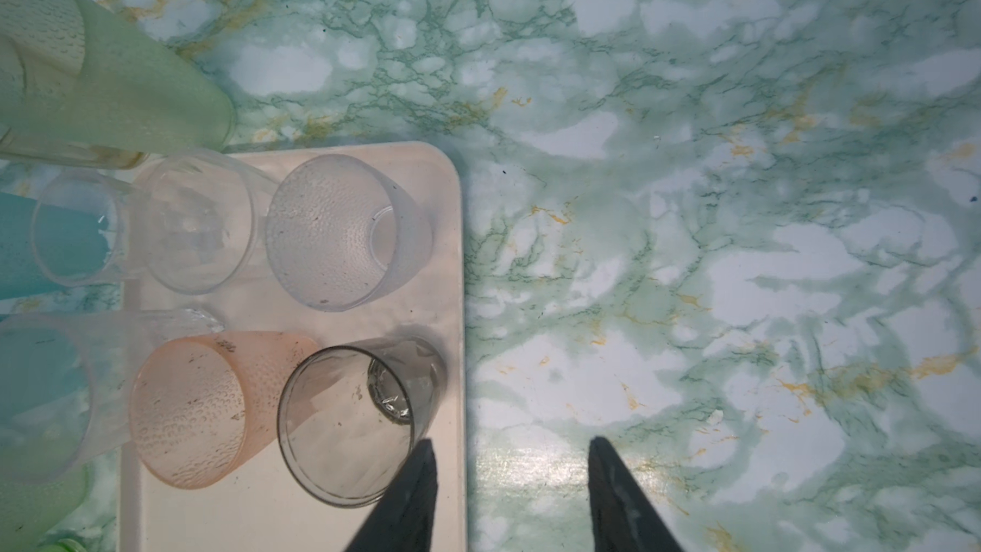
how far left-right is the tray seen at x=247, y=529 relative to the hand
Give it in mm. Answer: left: 193 millimeters
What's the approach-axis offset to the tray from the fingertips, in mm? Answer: 95 millimeters
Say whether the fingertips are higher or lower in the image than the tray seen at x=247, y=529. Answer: higher
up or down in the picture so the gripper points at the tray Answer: down
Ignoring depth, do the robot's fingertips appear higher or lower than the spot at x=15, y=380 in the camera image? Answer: lower
